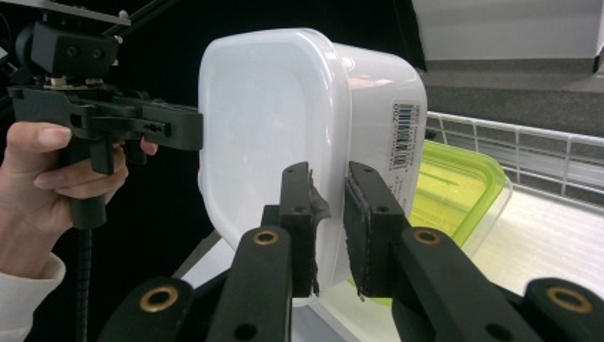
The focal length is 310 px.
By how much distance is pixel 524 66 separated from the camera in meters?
1.514

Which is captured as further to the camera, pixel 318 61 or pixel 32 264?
pixel 32 264

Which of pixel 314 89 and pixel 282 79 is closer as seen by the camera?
pixel 314 89

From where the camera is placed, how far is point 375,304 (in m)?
0.204

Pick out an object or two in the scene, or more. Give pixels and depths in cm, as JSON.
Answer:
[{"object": "white tub", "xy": [378, 107], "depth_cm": 12.4}, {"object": "barcode label", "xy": [401, 134], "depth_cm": 14.0}]

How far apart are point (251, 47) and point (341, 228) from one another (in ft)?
0.319

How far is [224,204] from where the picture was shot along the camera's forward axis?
19.6 cm

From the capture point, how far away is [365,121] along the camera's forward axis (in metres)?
0.120

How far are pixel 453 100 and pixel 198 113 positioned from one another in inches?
65.83

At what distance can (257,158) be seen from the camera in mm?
168

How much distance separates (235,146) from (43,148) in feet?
0.382

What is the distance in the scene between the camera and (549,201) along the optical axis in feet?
0.660

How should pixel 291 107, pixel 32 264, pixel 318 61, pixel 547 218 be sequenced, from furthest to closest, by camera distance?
pixel 32 264, pixel 547 218, pixel 291 107, pixel 318 61

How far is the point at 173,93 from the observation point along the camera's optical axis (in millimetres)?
1080

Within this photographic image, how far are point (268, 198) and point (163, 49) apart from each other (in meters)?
1.040

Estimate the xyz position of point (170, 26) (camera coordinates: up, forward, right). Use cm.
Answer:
(47.1, 100.4, -42.8)

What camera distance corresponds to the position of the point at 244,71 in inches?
6.39

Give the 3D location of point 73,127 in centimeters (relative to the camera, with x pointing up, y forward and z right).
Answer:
(2.6, 18.5, -13.7)
